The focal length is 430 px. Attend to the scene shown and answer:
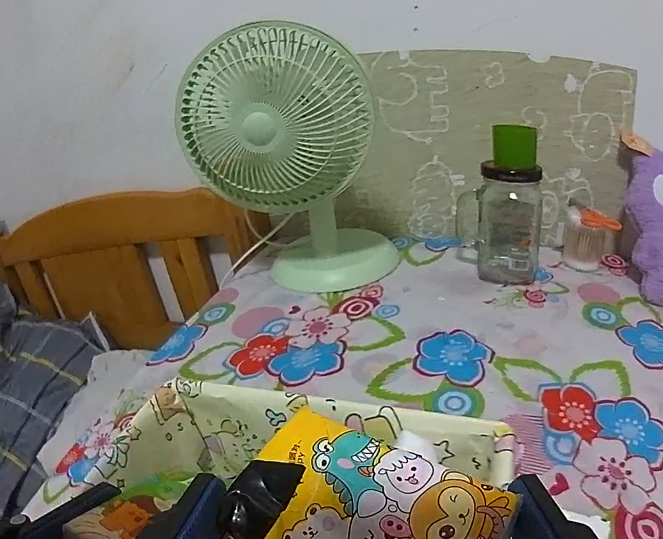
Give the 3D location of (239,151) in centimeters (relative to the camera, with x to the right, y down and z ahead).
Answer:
(-9.5, -12.5, 42.8)

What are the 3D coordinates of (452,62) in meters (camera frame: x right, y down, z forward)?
(0.156, -0.296, 0.531)

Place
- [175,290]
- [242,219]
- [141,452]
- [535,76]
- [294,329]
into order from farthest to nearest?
[175,290]
[242,219]
[535,76]
[294,329]
[141,452]

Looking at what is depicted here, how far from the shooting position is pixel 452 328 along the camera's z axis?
0.42 metres

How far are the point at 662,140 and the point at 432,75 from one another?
1.107 feet

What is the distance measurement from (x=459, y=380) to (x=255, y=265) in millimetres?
380

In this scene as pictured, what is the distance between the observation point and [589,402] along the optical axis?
295 millimetres

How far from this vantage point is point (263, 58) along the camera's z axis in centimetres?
38.9

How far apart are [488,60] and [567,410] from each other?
45.9 centimetres

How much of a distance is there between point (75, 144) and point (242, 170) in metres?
0.60

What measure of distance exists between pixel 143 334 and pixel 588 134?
949 millimetres

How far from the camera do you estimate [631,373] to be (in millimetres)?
316

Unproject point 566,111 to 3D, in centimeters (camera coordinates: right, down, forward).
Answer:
(31.0, -23.7, 50.2)

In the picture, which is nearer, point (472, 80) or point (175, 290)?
point (472, 80)

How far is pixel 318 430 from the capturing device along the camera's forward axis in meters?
0.12

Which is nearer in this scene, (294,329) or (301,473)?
(301,473)

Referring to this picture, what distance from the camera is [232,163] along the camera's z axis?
0.44m

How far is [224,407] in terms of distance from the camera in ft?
0.74

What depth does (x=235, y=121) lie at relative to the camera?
0.41 meters

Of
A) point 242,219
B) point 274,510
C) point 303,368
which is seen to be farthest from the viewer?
point 242,219

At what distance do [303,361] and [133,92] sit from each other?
2.043 ft

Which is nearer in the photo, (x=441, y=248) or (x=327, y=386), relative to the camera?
(x=327, y=386)

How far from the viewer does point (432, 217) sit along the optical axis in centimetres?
63.9
